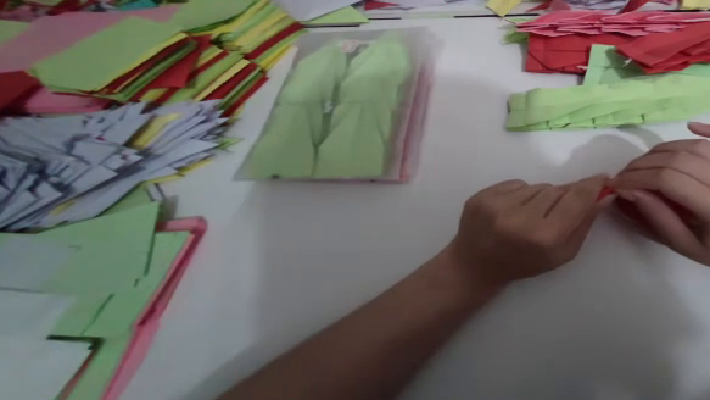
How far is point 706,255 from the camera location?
180 millimetres

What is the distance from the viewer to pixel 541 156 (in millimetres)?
327

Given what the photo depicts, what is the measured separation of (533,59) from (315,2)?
13.84 inches

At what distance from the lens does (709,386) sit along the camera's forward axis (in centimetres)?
21.5

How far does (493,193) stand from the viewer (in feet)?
0.789

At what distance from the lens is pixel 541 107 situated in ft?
1.080

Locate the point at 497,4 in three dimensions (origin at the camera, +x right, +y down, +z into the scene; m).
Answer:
(0.152, -0.320, 0.417)

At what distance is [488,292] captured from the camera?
266 mm

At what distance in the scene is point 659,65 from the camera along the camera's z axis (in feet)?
0.775

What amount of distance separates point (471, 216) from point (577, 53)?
0.862 ft

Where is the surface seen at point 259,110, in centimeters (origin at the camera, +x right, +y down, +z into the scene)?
(-10.5, -14.0, 52.6)

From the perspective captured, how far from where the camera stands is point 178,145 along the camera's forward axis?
0.491 m

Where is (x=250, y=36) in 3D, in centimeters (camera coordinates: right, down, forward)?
(-12.7, -26.6, 53.8)

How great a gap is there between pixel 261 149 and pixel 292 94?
0.077 meters

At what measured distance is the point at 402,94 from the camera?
38.2 centimetres
